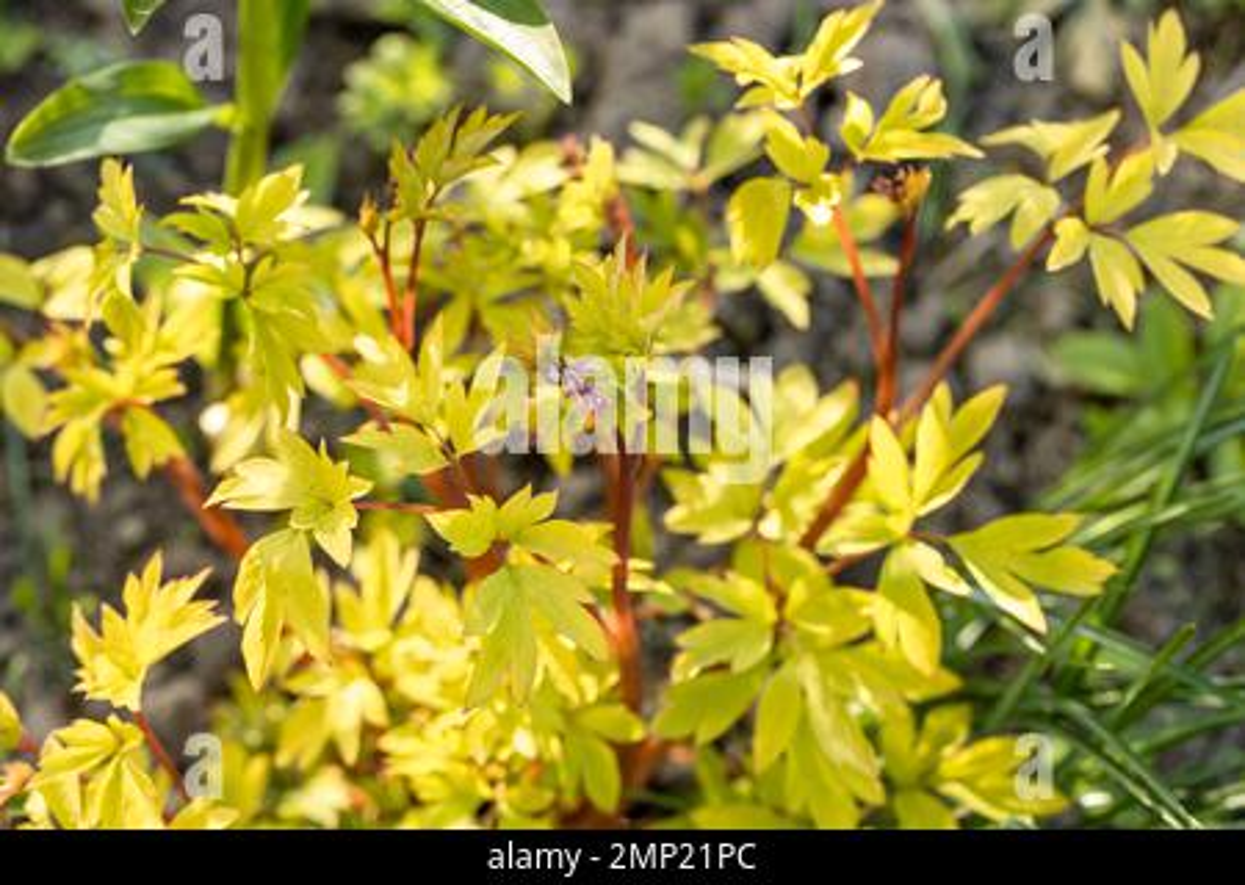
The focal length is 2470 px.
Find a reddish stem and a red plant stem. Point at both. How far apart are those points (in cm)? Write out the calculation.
Reddish stem: at (621, 582), depth ≈ 78.7 cm
Red plant stem: at (925, 385), depth ≈ 82.9 cm
Difference across the image ≈ 12.0 cm
Depth difference = 82.9 − 78.7 = 4.2 cm
Total distance = √(difference across the image² + depth difference²) = √(12.0² + 4.2²) = 12.7 cm
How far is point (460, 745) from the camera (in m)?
0.852
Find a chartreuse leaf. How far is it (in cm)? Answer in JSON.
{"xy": [524, 532], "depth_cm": 74.1}
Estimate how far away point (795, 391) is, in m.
0.881
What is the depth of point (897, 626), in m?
0.784
